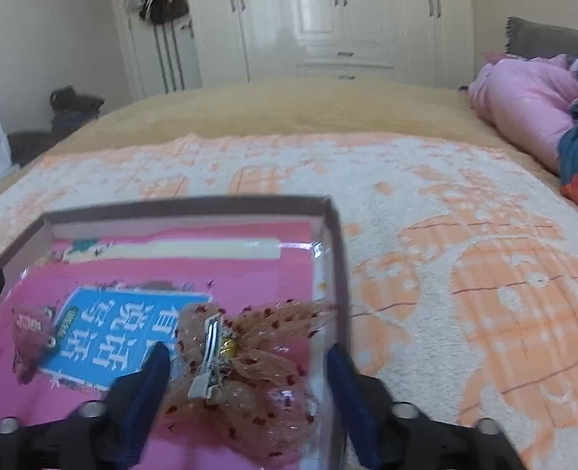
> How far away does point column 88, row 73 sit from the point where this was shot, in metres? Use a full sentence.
Point column 88, row 73 has a depth from the camera of 2.067 m.
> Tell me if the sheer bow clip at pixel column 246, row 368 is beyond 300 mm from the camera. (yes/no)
No
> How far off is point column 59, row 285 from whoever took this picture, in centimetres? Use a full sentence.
From where the picture was taken, point column 59, row 285 is about 21.5 cm away.
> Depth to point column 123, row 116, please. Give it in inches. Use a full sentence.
Point column 123, row 116 lies at roughly 38.9 in from the camera.
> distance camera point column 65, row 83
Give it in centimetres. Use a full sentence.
Point column 65, row 83 sits 179.8 cm from the camera.
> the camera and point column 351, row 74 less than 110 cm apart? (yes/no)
No
